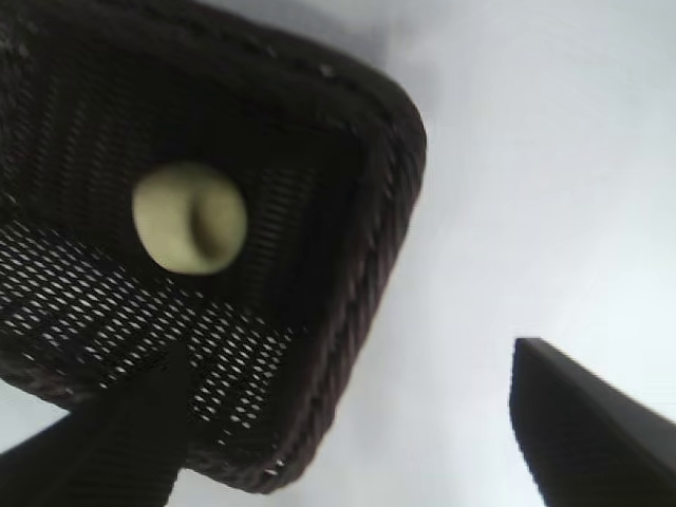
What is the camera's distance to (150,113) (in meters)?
0.335

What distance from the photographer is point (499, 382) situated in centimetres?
31.7

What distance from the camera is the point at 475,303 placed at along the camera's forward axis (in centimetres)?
31.5

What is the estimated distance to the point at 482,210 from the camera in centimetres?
30.8

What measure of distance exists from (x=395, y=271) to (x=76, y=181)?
21.3cm

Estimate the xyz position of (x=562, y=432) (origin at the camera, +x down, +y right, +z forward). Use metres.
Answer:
(0.034, 0.039, 0.098)

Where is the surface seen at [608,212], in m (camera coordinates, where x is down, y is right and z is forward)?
(-0.016, 0.142, 0.292)

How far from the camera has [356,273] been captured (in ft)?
0.723

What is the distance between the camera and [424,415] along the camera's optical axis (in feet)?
1.083

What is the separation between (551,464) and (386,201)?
128 mm

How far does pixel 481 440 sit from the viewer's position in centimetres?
32.3

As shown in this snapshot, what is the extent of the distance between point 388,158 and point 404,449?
20.2 cm

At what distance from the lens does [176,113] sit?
1.086 feet

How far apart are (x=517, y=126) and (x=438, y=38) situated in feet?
0.214

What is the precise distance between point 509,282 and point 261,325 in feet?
0.495

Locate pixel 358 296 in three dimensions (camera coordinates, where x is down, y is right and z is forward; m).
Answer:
(0.022, 0.007, 0.222)

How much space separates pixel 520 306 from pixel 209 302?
188 millimetres

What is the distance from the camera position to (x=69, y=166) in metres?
0.354
